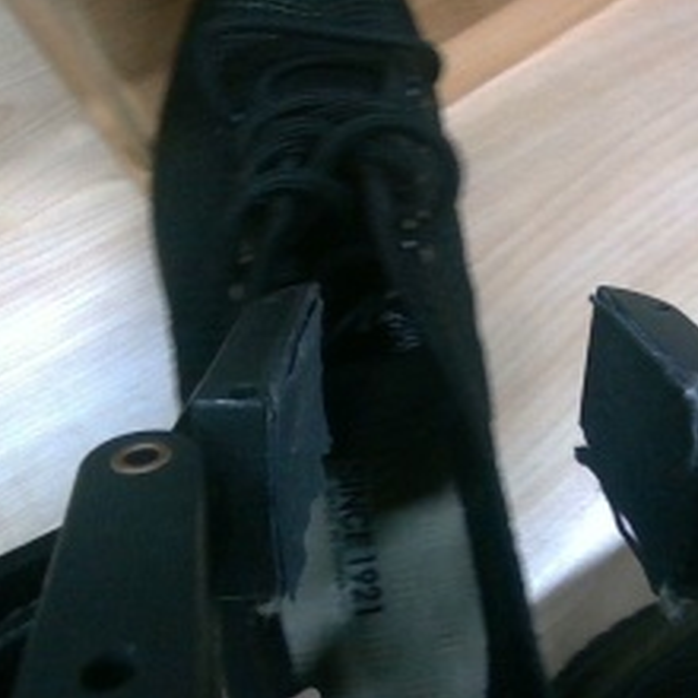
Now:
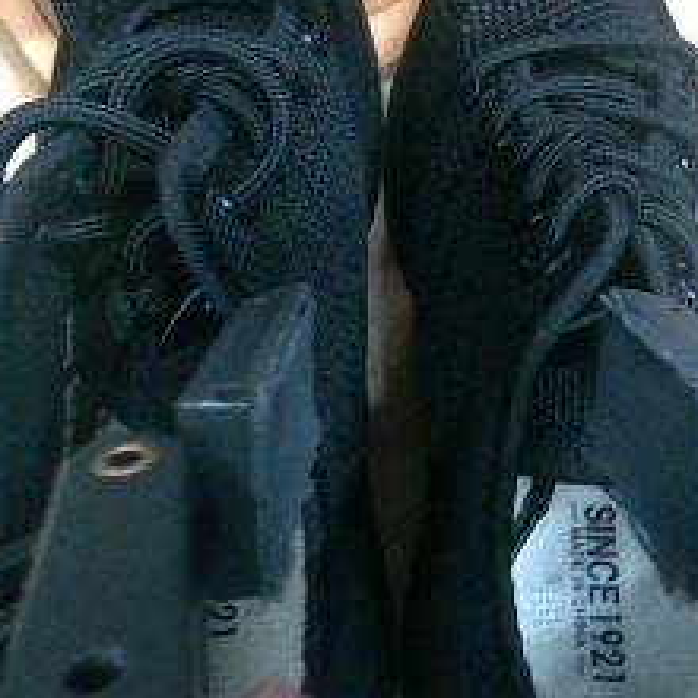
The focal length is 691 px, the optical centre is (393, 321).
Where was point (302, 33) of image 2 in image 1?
[409, 87]
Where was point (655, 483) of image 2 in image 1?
on the gripper
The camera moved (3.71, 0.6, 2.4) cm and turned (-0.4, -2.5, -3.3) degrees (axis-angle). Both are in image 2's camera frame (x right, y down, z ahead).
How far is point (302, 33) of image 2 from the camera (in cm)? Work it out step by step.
In image 1: (409, 87)
Lens distortion: small
With the camera's turn undone = (409, 87) rotated by (0.4, 2.5, 3.3) degrees = (453, 83)
Parallax in x = 453 - 302 = 151 px
Pixels from centre = 453 - 393 = 60 px
Depth = (focal length * move right - pixels from centre * move ahead) / parallax = (691 * 3.71 - 60 * 2.4) / 151 = (2563.61 - 144) / 151 = 2419.61 / 151 = 16.0 cm
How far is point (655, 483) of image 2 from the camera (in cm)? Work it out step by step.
In image 1: it moves with the camera, so can't triangulate
Depth ≈ 8.7 cm
